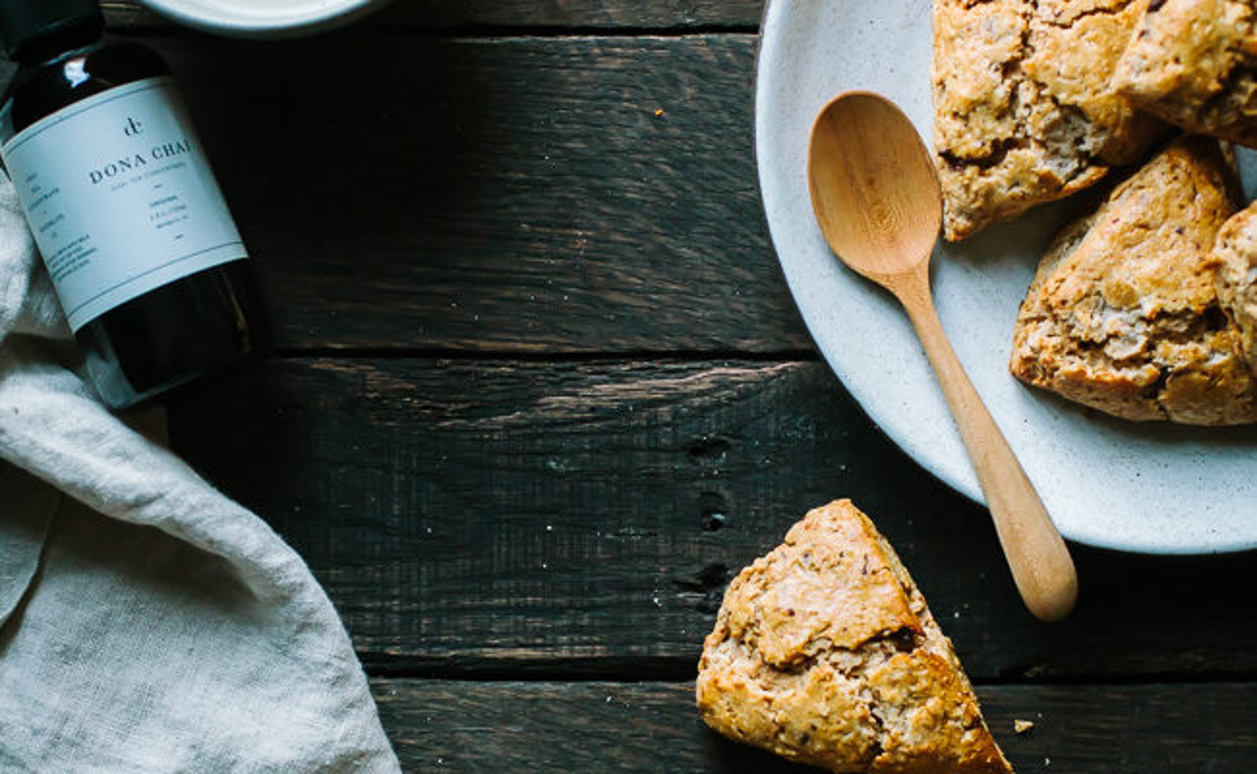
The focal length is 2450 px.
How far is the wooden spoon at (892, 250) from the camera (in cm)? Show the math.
Edge pixels: (851, 90), (1038, 617)
Actual span across the view ≈ 14.3 cm
Apparent span = √((1038 - 851)² + (617 - 90)²) = 559 px
Depth = focal length · actual span / apparent span = 2450 · 14.3 / 559 = 62.7 cm
